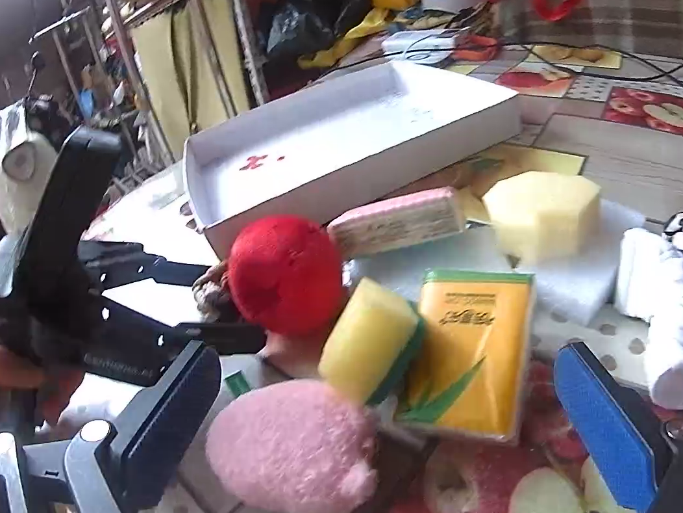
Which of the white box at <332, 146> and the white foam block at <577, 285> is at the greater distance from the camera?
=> the white box
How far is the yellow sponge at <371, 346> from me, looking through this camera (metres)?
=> 0.143 metres
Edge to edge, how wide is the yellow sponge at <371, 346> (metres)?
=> 0.032 metres
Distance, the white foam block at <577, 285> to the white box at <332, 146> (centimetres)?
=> 30.0 centimetres
